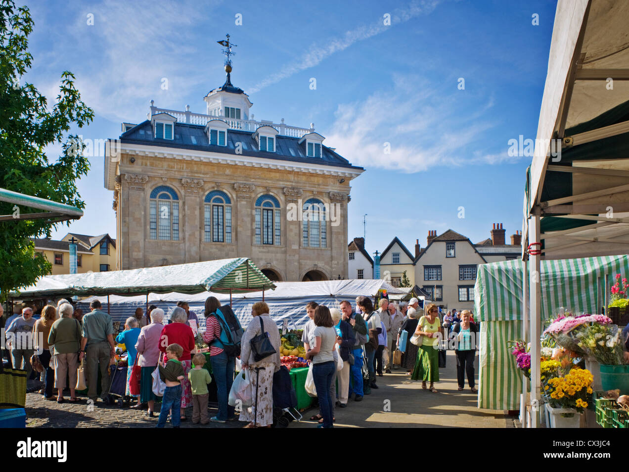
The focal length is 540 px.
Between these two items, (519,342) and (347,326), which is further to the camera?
(347,326)

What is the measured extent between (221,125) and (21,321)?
2691 centimetres

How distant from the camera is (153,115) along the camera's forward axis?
118ft

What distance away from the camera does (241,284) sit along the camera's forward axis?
1304 cm

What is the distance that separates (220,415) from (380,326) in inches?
210

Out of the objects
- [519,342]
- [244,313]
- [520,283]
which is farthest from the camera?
[244,313]

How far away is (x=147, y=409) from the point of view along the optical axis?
398 inches

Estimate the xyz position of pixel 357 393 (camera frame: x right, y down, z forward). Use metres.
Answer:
(0.86, 3.17, 10.85)

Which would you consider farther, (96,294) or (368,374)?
(96,294)

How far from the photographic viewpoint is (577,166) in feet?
15.4

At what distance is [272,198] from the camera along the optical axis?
3799cm

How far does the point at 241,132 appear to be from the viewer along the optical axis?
127 ft

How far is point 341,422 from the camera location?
28.8 ft

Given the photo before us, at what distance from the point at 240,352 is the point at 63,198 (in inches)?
159

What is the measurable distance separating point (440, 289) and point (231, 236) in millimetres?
29951

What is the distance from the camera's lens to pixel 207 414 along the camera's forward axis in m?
8.68

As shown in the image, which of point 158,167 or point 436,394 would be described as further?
point 158,167

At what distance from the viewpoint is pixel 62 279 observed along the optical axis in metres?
15.9

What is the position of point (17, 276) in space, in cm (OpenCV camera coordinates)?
(-487, 67, 880)

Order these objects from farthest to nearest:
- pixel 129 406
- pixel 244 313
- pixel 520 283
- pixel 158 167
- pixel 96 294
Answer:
1. pixel 158 167
2. pixel 244 313
3. pixel 96 294
4. pixel 129 406
5. pixel 520 283

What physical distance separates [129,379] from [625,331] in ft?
27.3

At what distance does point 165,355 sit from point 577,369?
18.6 ft

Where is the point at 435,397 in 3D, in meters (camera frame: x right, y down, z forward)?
(2.50, 3.33, 11.11)
